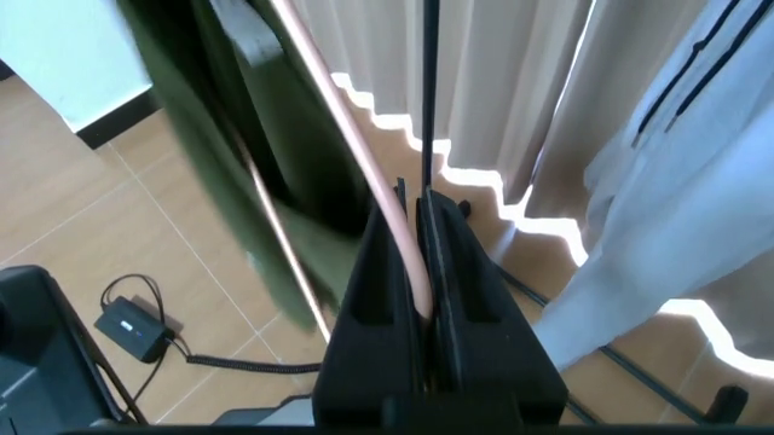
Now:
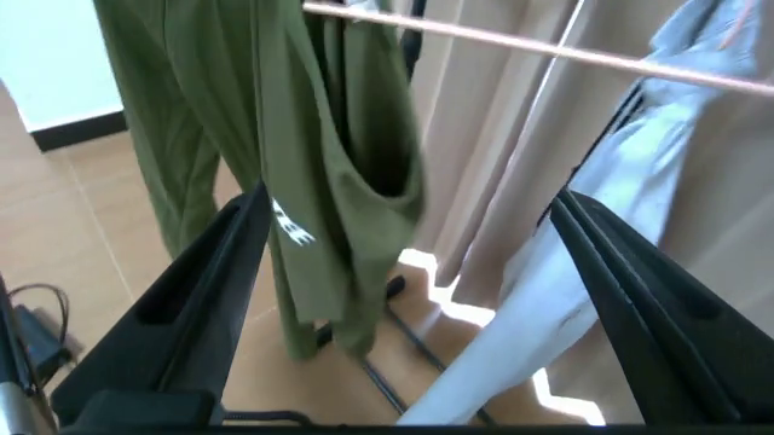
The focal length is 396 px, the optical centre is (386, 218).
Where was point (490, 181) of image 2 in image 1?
[554, 78]
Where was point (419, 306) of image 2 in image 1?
[490, 228]
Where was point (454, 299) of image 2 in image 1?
[527, 214]
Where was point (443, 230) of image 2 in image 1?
[503, 143]
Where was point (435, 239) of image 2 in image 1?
[496, 154]
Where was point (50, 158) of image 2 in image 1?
[101, 154]
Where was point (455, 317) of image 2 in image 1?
[532, 232]
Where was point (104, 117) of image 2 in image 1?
[136, 99]
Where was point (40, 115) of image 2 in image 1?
[79, 113]
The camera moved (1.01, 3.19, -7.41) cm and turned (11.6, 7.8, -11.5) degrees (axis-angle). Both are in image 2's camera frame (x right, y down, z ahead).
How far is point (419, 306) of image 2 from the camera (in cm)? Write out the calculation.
In image 1: (490, 228)
Lens distortion: small
Corrected for the turn = (490, 228) rotated by (-11.6, -7.8, 11.5) degrees = (424, 324)
Shift in y = 324 − 306 = 18 px
Pixels from centre = 324 − 218 = 106 px
Depth = (focal length × move down − pixels from centre × move ahead) ÷ shift = (396 × 3.19 − 106 × (-7.41)) ÷ 18 = (1263.24 − (-785.46)) ÷ 18 = 2048.7 ÷ 18 = 113.8 cm
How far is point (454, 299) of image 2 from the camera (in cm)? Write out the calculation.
In image 1: (527, 214)
Lens distortion: small
Corrected for the turn = (527, 214) rotated by (-11.6, -7.8, 11.5) degrees = (462, 316)
Shift in y = 316 − 299 = 17 px
Pixels from centre = 316 − 218 = 98 px
Depth = (focal length × move down − pixels from centre × move ahead) ÷ shift = (396 × 3.19 − 98 × (-7.41)) ÷ 17 = (1263.24 − (-726.18)) ÷ 17 = 1989.42 ÷ 17 = 117.0 cm
